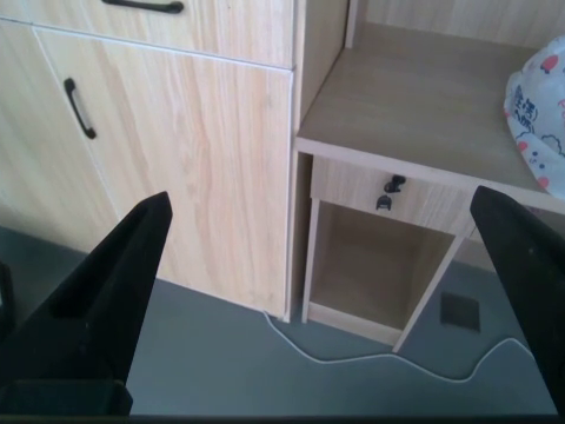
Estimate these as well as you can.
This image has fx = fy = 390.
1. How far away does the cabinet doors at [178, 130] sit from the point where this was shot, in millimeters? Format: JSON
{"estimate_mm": 642}
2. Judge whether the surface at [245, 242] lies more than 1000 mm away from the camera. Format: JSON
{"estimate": false}
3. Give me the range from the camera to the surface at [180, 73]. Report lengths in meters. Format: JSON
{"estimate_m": 0.563}
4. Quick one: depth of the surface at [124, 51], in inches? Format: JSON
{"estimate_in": 22.3}
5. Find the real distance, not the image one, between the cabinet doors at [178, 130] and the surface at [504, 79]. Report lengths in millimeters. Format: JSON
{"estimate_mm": 580}
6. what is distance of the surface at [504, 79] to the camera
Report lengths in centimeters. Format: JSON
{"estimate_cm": 69.0}
